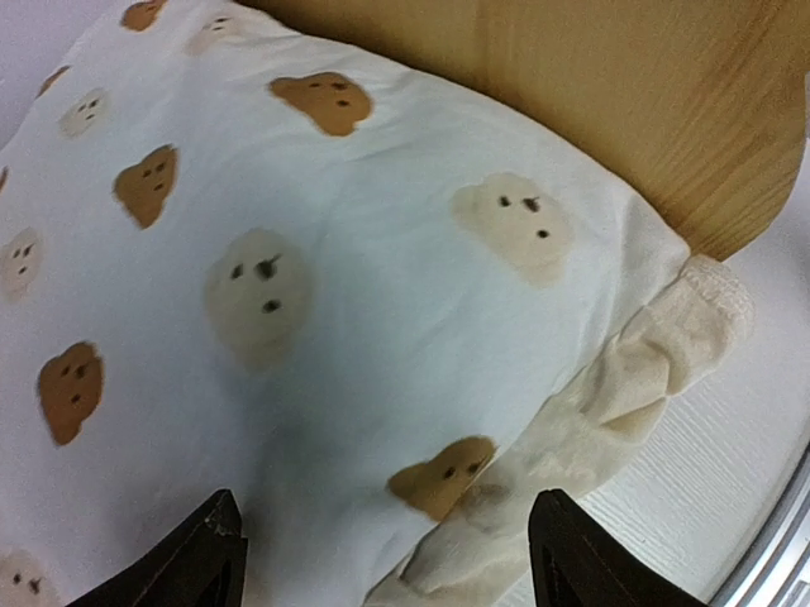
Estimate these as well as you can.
the cover at 317,291 lateral displacement = Left 20 millimeters.
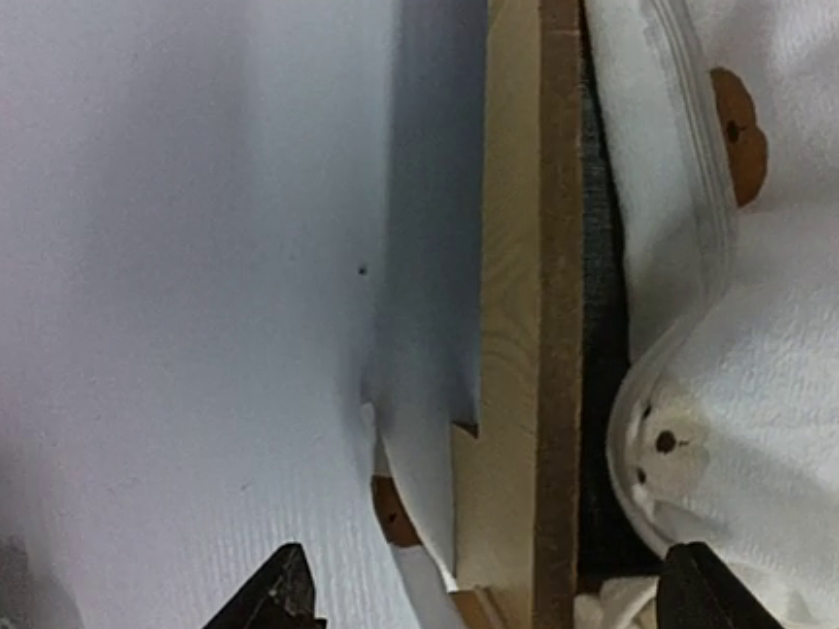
the low end board at 529,270 lateral displacement = Right 6 millimeters.
